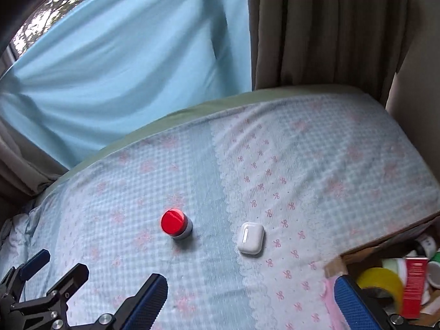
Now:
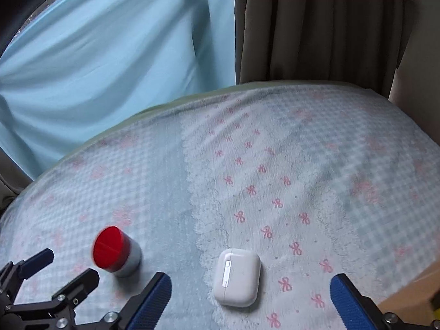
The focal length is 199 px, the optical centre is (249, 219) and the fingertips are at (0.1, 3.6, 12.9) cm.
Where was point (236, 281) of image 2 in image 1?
[250, 239]
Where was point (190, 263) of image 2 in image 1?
[224, 230]
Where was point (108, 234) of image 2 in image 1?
[171, 211]
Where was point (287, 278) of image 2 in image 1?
[278, 240]
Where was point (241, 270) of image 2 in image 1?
[253, 233]
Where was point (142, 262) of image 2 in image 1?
[193, 230]
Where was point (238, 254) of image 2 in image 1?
[252, 225]
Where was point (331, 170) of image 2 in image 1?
[314, 173]
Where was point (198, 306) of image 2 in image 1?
[228, 254]
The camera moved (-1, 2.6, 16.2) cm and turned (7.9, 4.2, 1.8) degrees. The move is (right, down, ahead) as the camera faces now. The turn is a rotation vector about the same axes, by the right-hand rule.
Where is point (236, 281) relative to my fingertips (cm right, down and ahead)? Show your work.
Match in image 1: (250, 239)
Lens distortion: too large to triangulate
Estimated depth ≈ 18.1 cm
Right of the camera ≈ -1.3 cm
Down from the camera ≈ 5.8 cm
Offset = (right, down, depth) - fingertips = (-1.3, 5.8, 18.1) - (0.1, 3.6, 12.9) = (-1.4, 2.2, 5.2) cm
Between the fingers? no
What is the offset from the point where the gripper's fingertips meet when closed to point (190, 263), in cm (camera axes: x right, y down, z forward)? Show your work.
Match in image 1: (224, 230)
Lens distortion: too large to triangulate
Estimated depth ≈ 20.9 cm
Right of the camera ≈ -6.5 cm
Down from the camera ≈ 4.8 cm
Offset = (right, down, depth) - fingertips = (-6.5, 4.8, 20.9) - (0.1, 3.6, 12.9) = (-6.6, 1.2, 8.0) cm
Between the fingers? no
